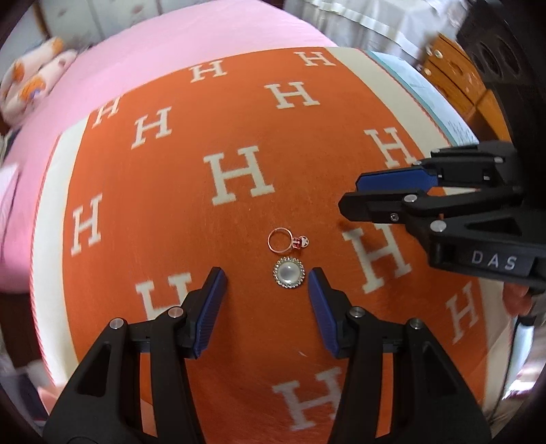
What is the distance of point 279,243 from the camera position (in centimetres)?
13.8

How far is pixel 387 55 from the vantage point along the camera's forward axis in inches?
10.94

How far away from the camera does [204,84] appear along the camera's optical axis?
0.206 m

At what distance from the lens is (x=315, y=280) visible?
106 millimetres

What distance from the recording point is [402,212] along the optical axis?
0.087 m

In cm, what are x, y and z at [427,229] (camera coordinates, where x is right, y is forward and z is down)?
(6.4, 6.6, 0.6)

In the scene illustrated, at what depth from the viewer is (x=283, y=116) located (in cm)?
18.3

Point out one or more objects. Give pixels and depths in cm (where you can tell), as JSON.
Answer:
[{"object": "wooden cabinet", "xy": [454, 65]}, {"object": "orange H-pattern blanket", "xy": [238, 119], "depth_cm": 18.1}, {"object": "red stone", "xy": [285, 240], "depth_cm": 13.9}]

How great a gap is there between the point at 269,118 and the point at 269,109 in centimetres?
1.4

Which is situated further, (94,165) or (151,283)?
(94,165)

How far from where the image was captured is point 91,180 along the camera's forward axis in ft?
0.517

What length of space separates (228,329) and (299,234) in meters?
0.078

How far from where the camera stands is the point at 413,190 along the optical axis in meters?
0.089

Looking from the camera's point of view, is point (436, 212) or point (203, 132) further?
point (203, 132)

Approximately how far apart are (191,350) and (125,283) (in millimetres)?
98

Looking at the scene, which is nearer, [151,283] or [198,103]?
[151,283]

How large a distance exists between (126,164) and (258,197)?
5.27 inches

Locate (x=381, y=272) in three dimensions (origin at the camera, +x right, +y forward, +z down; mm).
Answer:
(81, 130, 41)
